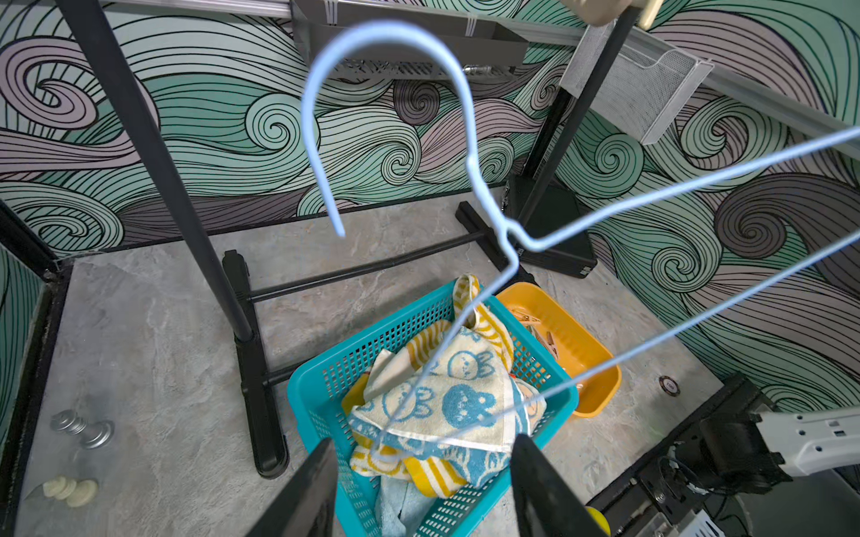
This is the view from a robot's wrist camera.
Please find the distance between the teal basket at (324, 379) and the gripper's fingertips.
approx. 37.6 centimeters
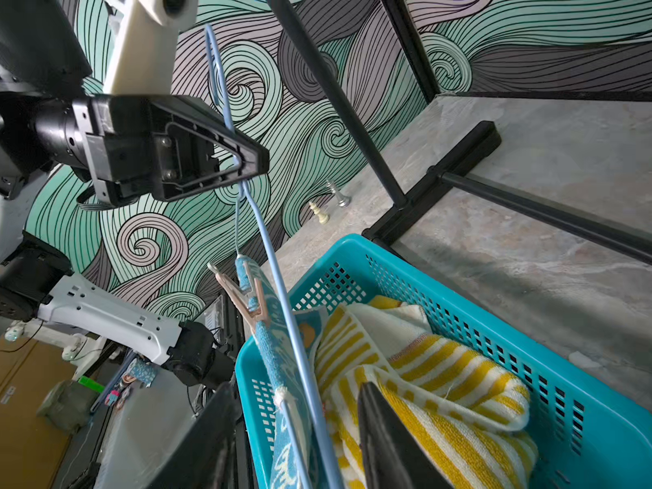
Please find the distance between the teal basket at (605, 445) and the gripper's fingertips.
approx. 23.1 centimeters
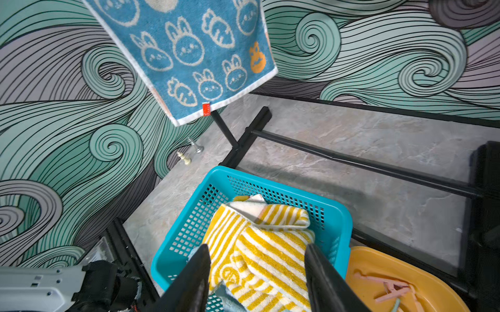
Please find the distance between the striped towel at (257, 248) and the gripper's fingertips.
approx. 20.4 centimeters
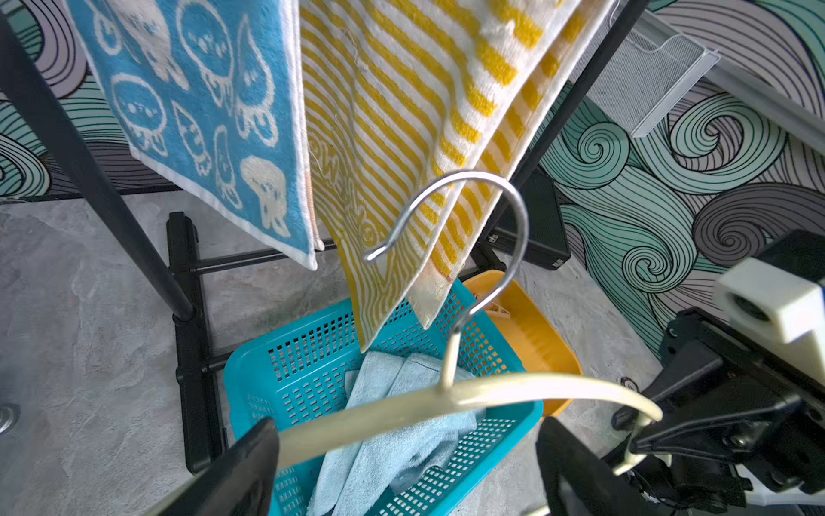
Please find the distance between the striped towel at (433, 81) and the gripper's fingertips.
approx. 17.6 centimeters
